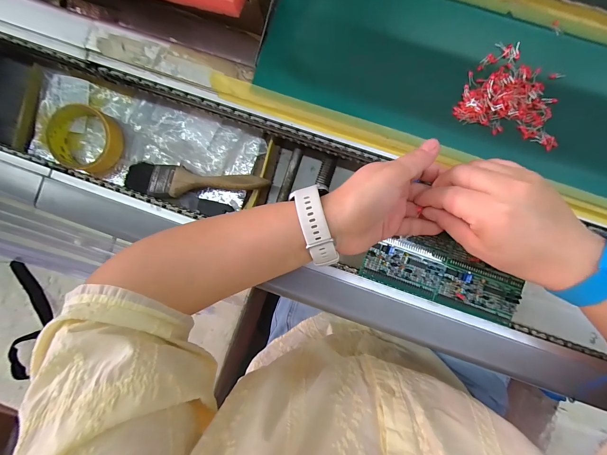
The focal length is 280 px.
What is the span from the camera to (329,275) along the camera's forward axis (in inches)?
11.76

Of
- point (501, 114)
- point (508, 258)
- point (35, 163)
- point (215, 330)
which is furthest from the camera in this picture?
point (215, 330)

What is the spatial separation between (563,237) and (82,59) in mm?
491

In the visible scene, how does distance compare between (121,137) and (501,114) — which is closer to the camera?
(501,114)

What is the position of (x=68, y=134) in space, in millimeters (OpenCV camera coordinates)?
(-340, -135, 413)

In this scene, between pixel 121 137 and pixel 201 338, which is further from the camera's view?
pixel 201 338

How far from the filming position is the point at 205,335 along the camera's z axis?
0.542 meters

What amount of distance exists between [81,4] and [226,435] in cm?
58.2

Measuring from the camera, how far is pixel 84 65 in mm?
335

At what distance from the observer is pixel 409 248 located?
1.009 feet

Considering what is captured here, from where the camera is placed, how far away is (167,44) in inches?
12.35

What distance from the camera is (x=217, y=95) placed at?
31.2 centimetres

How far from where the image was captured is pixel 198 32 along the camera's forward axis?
39.8 cm

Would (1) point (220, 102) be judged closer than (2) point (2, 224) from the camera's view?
Yes

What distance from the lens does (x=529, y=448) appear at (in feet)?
0.729

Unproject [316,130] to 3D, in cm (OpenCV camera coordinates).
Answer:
(1.4, -10.7, 31.2)

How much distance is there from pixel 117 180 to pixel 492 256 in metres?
0.465

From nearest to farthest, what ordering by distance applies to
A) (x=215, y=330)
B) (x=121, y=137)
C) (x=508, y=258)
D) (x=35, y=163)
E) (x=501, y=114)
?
1. (x=508, y=258)
2. (x=501, y=114)
3. (x=35, y=163)
4. (x=121, y=137)
5. (x=215, y=330)

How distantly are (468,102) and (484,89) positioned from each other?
2.4cm

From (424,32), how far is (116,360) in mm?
402

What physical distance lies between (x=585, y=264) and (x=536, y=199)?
0.056 m

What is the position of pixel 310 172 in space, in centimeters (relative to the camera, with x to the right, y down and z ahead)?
(1.0, -8.1, 41.9)

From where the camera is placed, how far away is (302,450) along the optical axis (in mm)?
198
